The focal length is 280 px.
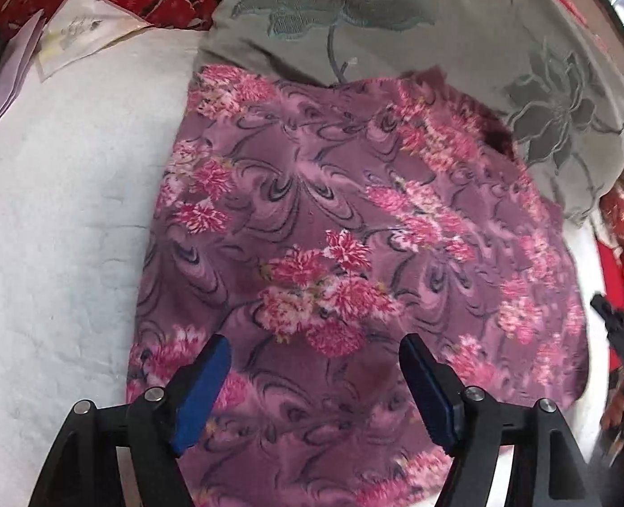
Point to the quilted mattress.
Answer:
(59, 222)

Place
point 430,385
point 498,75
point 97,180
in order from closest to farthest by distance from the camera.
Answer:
point 430,385
point 97,180
point 498,75

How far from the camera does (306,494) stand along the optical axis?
0.093m

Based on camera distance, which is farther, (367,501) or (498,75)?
(498,75)

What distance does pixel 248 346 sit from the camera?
11.4cm

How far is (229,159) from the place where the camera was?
140 mm

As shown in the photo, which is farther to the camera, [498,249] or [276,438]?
[498,249]

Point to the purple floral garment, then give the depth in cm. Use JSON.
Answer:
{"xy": [351, 249], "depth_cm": 13.7}

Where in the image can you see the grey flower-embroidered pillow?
(486, 37)

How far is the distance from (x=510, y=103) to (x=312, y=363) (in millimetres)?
262

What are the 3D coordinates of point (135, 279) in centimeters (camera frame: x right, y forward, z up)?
(-8.1, 10.9, -1.1)

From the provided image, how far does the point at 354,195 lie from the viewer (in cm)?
15.3

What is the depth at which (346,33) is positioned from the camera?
139mm

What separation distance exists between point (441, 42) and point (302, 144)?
0.135 m

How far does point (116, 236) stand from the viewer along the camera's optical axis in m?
0.112

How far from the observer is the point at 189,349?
0.105 meters

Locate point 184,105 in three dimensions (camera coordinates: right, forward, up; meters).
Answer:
(-0.085, 0.152, 0.099)

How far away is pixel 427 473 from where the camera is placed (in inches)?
4.25

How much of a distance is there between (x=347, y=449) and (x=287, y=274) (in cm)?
9.0

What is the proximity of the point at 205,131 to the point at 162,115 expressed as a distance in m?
0.039
